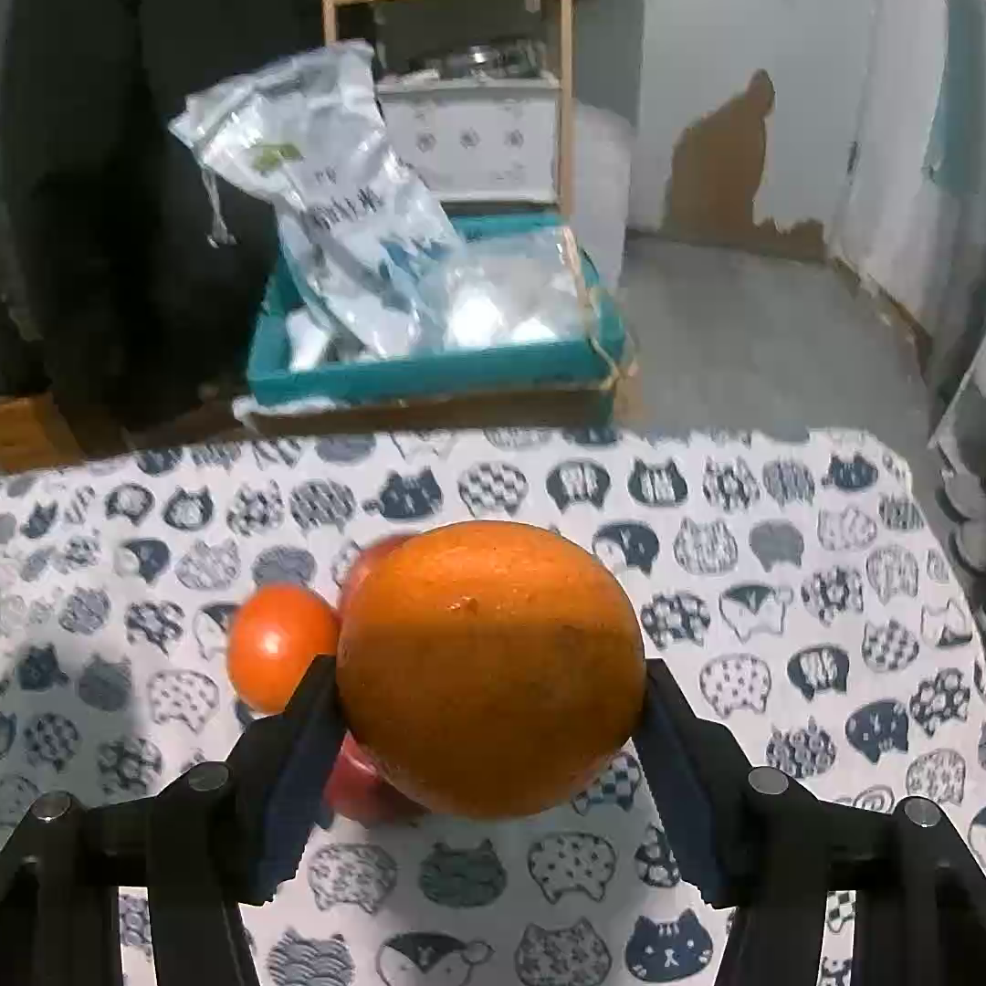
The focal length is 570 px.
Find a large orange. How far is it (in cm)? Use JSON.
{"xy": [488, 644], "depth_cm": 9.1}
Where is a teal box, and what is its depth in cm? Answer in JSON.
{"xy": [564, 363], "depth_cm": 49.3}
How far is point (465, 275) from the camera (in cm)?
49.4
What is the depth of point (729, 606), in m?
0.305
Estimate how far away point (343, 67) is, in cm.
42.2
